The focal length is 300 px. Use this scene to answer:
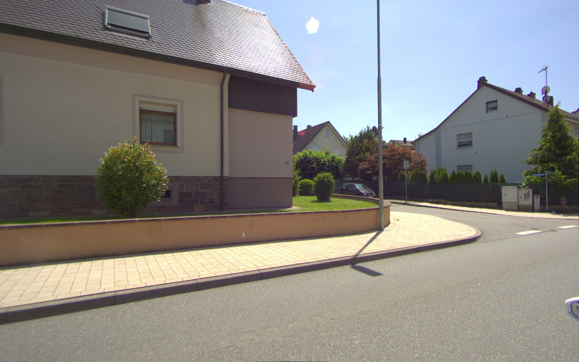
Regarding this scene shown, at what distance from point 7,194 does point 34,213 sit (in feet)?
2.31

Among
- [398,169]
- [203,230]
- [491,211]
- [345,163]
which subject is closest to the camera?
[203,230]

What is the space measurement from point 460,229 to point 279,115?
7.48 meters

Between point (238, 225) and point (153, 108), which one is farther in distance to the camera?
point (153, 108)

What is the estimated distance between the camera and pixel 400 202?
882 inches

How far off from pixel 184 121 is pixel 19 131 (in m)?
4.06

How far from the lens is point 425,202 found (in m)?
21.2

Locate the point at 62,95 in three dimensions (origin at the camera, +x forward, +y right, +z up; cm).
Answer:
(800, -618, 228)

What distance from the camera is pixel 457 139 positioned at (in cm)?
2929

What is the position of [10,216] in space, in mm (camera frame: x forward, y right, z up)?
(7490, -7108, -813)

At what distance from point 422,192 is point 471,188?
3457mm

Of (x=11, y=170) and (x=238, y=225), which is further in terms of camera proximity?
(x=11, y=170)

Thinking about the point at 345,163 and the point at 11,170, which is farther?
the point at 345,163

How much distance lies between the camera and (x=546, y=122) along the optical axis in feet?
66.4

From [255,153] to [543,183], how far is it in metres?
19.0

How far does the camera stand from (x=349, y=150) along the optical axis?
32012 mm

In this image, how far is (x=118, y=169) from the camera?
21.0 feet

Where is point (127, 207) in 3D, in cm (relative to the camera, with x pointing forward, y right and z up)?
(684, -380, -55)

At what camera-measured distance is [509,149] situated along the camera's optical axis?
25.4m

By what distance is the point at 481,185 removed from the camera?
66.1 ft

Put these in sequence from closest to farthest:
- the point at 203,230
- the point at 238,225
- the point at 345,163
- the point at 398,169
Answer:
the point at 203,230 → the point at 238,225 → the point at 398,169 → the point at 345,163

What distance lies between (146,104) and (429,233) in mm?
9217

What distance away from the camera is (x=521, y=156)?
81.1ft
